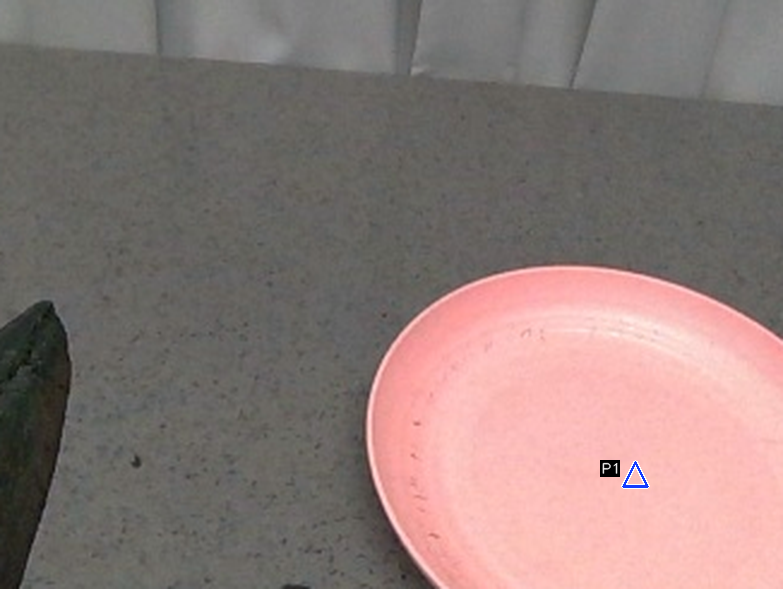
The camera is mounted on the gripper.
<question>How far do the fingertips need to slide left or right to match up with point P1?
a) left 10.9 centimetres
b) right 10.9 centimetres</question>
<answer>b</answer>
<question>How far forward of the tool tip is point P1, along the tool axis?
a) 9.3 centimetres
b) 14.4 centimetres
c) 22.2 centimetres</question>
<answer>c</answer>
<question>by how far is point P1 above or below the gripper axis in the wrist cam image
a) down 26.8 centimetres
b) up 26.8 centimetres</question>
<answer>a</answer>
